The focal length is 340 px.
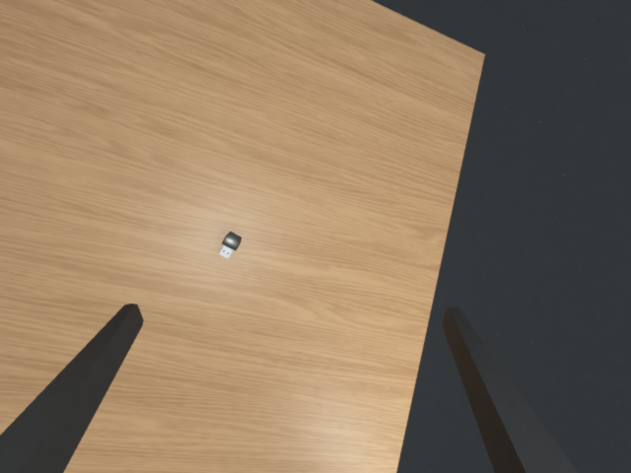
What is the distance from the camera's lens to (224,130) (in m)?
0.399

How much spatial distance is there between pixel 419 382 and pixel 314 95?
1.115 m

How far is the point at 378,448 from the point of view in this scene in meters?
0.447

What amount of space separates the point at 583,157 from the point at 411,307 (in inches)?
57.17

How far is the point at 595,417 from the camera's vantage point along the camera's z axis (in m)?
1.438

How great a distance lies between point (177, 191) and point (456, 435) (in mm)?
1348

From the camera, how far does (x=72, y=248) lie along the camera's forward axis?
0.357 metres

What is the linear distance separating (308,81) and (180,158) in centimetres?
18.1

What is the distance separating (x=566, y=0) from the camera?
4.656 feet

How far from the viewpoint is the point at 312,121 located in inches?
16.84

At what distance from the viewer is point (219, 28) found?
39.9 cm

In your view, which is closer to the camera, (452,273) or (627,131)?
(452,273)

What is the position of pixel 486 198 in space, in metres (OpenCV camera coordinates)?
(0.649, -0.144, 1.302)

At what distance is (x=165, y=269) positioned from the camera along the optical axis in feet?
1.249

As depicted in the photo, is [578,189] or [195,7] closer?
[195,7]

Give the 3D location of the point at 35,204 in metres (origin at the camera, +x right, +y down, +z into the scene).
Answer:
(-0.284, -0.033, 0.349)
